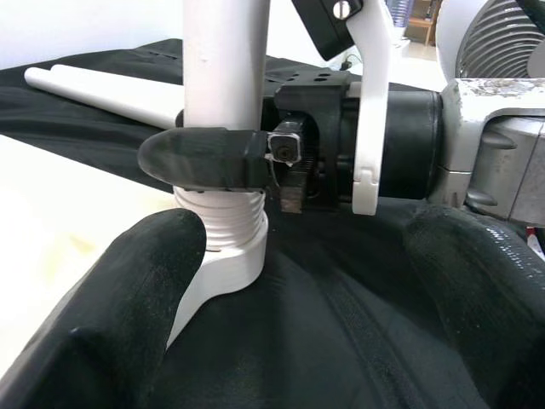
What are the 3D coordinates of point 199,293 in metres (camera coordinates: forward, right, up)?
(0.168, -0.040, -0.045)

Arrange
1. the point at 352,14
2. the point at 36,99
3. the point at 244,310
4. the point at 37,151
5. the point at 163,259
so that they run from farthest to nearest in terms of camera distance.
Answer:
the point at 36,99
the point at 37,151
the point at 244,310
the point at 352,14
the point at 163,259

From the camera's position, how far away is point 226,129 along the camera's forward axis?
0.136 meters

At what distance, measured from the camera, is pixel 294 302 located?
0.593 ft

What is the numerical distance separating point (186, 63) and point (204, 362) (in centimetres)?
13.2

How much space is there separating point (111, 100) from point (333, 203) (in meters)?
0.267

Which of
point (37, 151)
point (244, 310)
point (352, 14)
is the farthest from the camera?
point (37, 151)

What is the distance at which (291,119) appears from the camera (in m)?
0.132

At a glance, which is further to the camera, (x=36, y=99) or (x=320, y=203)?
(x=36, y=99)

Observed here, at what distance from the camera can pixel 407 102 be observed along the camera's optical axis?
12.8 centimetres

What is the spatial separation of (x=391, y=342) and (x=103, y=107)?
316 millimetres

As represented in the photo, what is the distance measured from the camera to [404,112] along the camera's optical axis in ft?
0.416

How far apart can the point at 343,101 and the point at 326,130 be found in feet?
0.040

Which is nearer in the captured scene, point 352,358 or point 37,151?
point 352,358

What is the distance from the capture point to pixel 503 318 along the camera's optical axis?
6.2 cm

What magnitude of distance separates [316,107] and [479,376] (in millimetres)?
97

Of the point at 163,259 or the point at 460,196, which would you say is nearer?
the point at 163,259

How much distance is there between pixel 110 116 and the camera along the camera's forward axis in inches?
12.55

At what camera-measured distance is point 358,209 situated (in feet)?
0.418

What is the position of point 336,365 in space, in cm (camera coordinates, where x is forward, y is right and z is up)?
(15.5, 2.6, -7.4)

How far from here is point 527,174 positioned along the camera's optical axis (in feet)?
0.362

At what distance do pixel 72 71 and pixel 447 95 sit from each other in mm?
383

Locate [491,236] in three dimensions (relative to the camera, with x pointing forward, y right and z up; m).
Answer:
(0.069, 0.043, -0.007)
